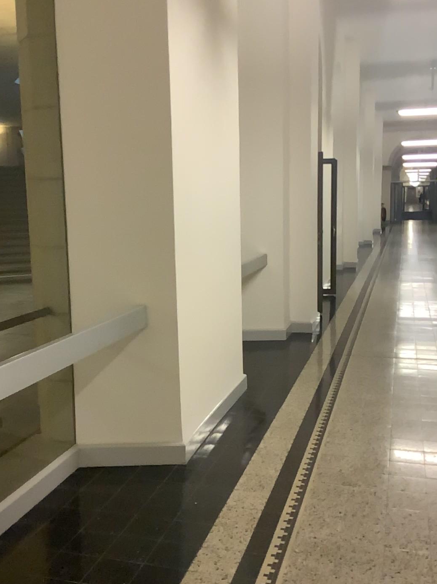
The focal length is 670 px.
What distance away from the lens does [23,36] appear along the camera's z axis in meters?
3.73

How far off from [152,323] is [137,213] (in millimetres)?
651

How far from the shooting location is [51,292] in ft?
13.0

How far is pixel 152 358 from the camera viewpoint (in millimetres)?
3958

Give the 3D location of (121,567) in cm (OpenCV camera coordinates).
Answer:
(-41, 116, 286)

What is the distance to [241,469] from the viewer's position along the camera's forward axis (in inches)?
152

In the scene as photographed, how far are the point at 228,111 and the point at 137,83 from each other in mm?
1378

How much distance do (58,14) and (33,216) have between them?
3.73 feet

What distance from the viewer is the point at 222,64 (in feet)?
15.9

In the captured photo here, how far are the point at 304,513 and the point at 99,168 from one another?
2.14 metres

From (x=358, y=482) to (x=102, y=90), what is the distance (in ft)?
8.43

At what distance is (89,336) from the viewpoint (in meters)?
3.14

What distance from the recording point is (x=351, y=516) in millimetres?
3279

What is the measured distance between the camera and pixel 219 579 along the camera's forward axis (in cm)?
276

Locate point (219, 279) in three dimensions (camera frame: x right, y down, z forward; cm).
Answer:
(0, -9, 491)

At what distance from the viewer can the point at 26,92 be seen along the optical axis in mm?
3788

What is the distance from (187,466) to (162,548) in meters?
0.92

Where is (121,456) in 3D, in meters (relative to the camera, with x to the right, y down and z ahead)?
(-0.58, 0.97, 3.98)
